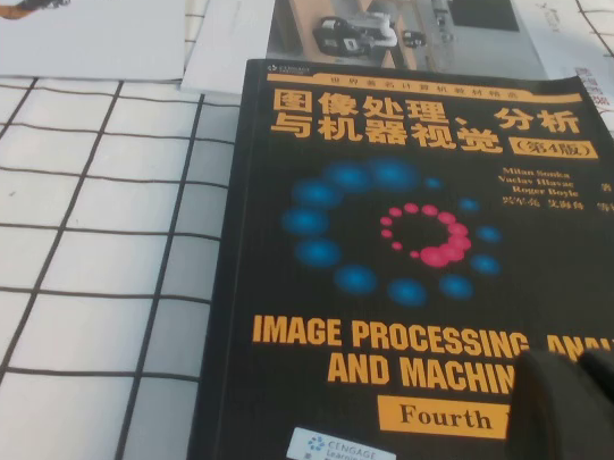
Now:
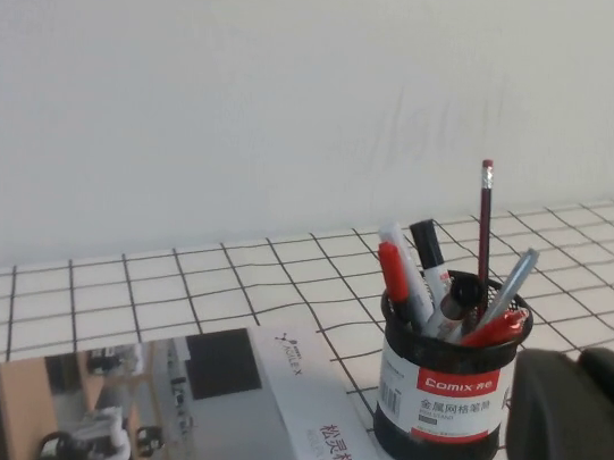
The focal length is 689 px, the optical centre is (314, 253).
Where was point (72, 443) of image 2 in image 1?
[347, 25]
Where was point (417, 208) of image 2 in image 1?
out of view
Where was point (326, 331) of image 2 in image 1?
[586, 12]
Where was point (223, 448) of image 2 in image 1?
[479, 58]
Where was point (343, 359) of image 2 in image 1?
[601, 34]
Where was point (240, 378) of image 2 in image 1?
[498, 22]
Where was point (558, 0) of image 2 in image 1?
out of view
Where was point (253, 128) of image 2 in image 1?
out of view
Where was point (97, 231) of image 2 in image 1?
out of view
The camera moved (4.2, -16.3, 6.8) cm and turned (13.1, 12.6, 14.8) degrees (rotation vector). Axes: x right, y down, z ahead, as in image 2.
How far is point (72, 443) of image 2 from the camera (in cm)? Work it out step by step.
Match in image 1: (347, 25)
Lens distortion: small
Without the rotation = (347, 25) rotated by (-13.1, -12.6, -14.8) degrees = (159, 205)
Shift in y = 205 - 443 = -238 px
Pixels from centre = 205 - 253 = -48 px
Depth = (focal length * move down - pixels from centre * move ahead) / shift = (689 * (-16.3) - (-48) * 6.8) / (-238) = (-11230.7 - (-326.4)) / (-238) = -10904.3 / (-238) = 45.8 cm
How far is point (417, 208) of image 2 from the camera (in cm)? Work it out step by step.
Match in image 1: out of view, so can't triangulate
Depth: about 78.8 cm
